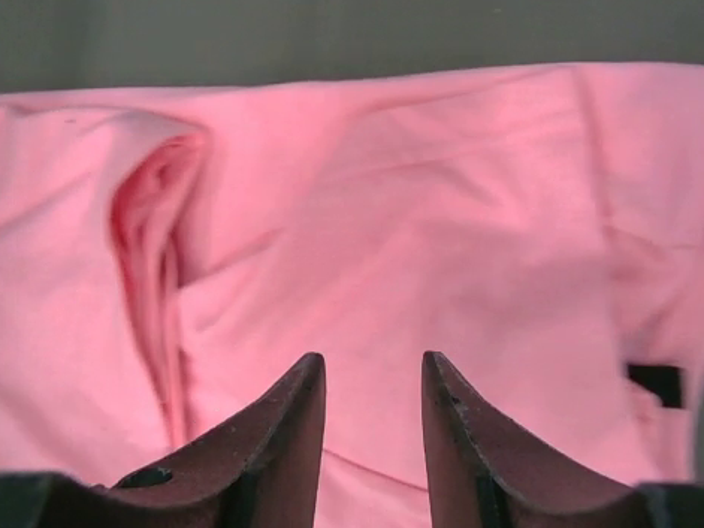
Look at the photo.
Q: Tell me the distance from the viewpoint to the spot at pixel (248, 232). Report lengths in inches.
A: 9.6 in
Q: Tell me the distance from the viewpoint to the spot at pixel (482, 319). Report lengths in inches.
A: 8.6 in
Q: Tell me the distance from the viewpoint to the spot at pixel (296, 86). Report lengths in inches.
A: 9.7 in
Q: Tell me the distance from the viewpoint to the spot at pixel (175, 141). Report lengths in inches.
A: 10.0 in
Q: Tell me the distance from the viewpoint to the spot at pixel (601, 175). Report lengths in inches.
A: 8.2 in
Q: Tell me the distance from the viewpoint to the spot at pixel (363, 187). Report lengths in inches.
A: 9.1 in
